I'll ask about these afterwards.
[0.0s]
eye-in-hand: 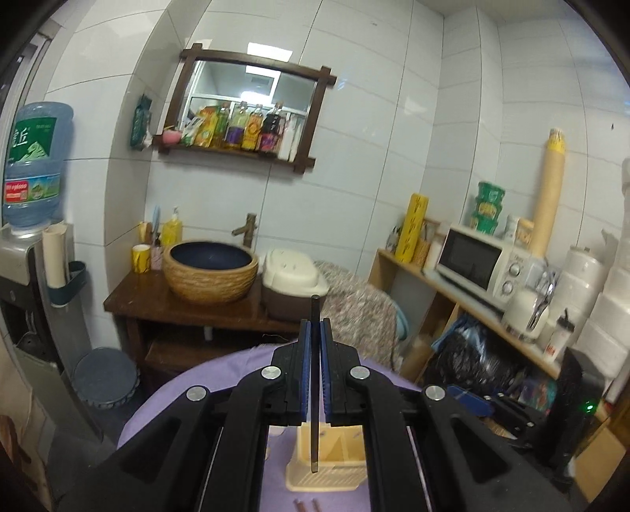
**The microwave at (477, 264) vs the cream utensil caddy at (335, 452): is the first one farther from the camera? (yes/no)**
yes

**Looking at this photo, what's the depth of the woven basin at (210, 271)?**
723 millimeters

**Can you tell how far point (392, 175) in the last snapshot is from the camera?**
1255 millimeters

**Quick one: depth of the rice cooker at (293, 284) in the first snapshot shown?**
755 millimeters

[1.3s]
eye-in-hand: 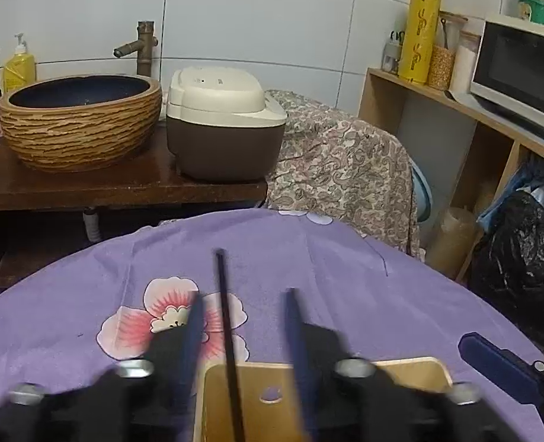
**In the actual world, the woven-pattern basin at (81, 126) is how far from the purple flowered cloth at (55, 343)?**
418 millimeters

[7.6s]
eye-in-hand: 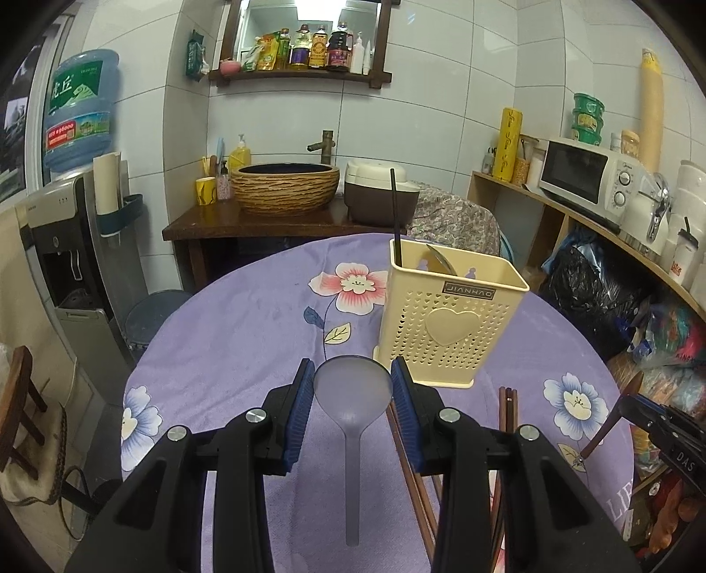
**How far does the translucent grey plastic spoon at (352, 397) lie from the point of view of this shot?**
112 millimeters

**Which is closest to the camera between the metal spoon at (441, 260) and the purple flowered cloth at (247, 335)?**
the metal spoon

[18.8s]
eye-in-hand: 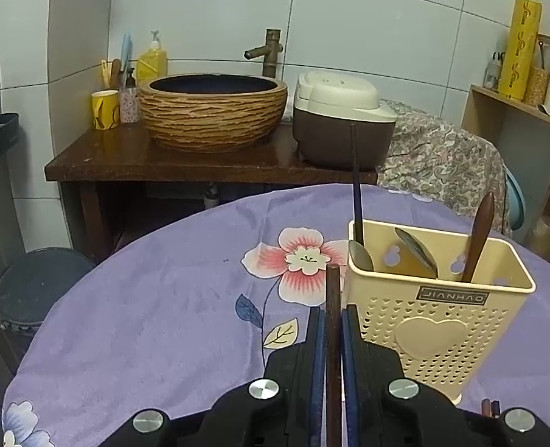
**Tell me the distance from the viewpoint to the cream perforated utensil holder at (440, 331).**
249 millimeters

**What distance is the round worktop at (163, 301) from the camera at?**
409 millimeters

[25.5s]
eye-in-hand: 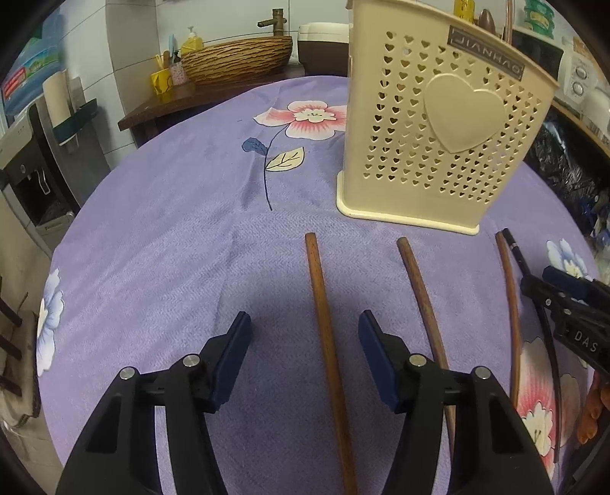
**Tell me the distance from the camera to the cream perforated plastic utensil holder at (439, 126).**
102 millimeters

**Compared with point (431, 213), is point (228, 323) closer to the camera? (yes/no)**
yes

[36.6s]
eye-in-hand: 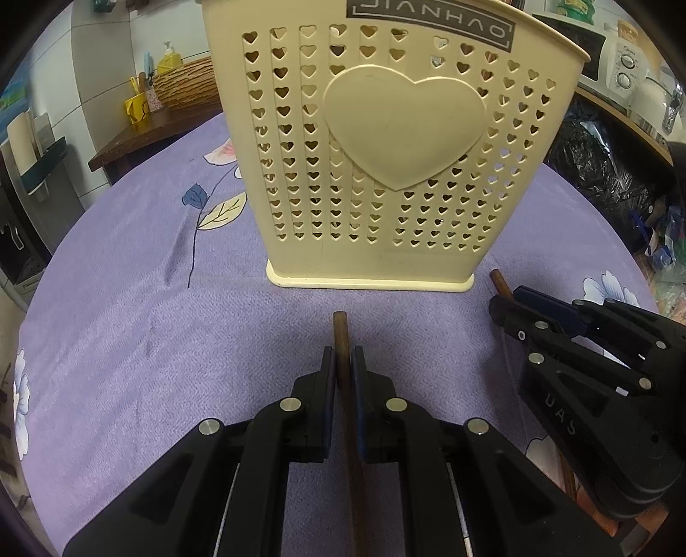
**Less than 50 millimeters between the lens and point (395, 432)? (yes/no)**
no

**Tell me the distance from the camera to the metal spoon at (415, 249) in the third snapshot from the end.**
272 millimeters

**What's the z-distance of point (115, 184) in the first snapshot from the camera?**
587 millimeters

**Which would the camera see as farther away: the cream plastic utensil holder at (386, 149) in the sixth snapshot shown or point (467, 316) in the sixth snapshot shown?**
point (467, 316) in the sixth snapshot shown

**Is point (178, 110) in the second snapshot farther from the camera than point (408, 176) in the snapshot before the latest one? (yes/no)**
yes

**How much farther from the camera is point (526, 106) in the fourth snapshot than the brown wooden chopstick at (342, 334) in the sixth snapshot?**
753 millimeters

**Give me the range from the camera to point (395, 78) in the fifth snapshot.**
86 millimeters

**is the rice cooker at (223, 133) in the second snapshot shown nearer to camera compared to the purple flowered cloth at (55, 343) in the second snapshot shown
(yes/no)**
no

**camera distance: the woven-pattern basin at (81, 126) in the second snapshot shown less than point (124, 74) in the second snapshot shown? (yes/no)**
yes

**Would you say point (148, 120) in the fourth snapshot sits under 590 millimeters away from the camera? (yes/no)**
no

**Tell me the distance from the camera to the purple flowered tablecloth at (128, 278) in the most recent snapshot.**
150 millimeters

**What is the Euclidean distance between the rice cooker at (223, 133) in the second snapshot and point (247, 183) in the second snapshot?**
136 millimeters

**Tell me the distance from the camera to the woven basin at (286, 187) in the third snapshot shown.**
729 millimeters

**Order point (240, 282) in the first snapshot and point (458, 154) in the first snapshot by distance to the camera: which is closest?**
point (240, 282) in the first snapshot

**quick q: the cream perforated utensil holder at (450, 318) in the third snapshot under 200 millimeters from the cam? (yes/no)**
no

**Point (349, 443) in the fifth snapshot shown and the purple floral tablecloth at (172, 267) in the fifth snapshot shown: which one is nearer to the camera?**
point (349, 443) in the fifth snapshot shown

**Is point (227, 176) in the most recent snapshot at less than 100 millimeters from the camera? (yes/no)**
no

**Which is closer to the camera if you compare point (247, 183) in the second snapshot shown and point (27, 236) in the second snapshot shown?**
point (247, 183) in the second snapshot shown

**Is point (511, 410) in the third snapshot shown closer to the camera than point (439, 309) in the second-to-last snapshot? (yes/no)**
no

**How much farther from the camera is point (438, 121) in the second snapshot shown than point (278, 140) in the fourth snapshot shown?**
169 millimeters

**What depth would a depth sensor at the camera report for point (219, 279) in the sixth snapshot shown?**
153 millimeters

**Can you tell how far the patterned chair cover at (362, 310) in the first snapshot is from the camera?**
895 millimeters

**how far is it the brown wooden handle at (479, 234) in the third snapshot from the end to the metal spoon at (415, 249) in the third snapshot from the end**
57 millimeters

